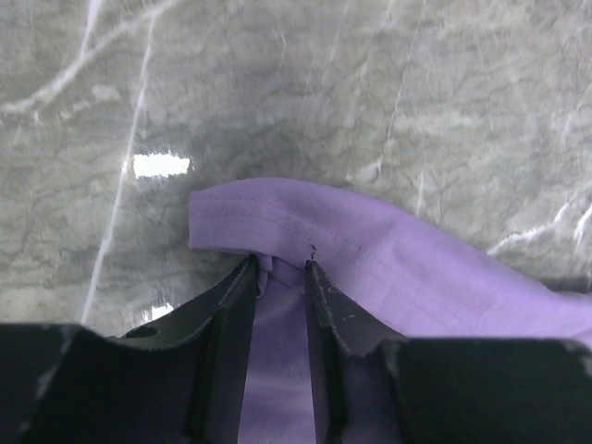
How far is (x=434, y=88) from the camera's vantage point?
155 millimetres

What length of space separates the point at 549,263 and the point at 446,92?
107 millimetres

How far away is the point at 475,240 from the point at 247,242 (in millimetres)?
110

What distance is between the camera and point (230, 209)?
5.63 inches

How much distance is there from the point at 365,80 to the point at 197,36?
68 mm

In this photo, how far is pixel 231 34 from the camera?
0.442ft

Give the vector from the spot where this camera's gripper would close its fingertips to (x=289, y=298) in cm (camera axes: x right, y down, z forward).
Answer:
(0.4, 1.4, 0.6)

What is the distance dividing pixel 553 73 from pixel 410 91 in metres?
0.07

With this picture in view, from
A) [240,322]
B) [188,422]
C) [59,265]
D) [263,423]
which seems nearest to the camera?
[188,422]

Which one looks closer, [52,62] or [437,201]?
[52,62]

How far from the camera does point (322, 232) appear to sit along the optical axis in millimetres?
150

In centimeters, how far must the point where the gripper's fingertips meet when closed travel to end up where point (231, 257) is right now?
2.1

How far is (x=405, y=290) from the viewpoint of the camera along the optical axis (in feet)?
0.53

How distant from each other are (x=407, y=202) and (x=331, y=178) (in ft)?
0.12

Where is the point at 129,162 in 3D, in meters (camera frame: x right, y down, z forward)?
(-0.062, -0.024, 0.136)

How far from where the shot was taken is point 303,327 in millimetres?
158

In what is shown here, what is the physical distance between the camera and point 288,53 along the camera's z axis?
0.14 m

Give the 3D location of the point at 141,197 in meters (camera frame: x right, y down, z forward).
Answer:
(-0.060, -0.010, 0.140)

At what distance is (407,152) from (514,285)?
0.08 m

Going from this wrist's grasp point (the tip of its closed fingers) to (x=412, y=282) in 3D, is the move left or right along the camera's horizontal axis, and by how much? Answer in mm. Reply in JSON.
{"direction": "right", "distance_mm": 58}

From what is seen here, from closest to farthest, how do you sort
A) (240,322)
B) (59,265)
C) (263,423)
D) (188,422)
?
(188,422), (240,322), (59,265), (263,423)

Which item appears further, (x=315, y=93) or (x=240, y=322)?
(x=315, y=93)

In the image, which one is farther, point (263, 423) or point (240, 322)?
point (263, 423)

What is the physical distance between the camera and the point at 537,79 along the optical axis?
0.16 metres

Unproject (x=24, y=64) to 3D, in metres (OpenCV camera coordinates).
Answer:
(-0.093, -0.055, 0.124)

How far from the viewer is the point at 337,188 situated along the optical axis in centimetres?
15.1

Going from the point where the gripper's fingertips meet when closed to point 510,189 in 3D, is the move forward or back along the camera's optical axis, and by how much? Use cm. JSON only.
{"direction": "forward", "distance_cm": 2.3}
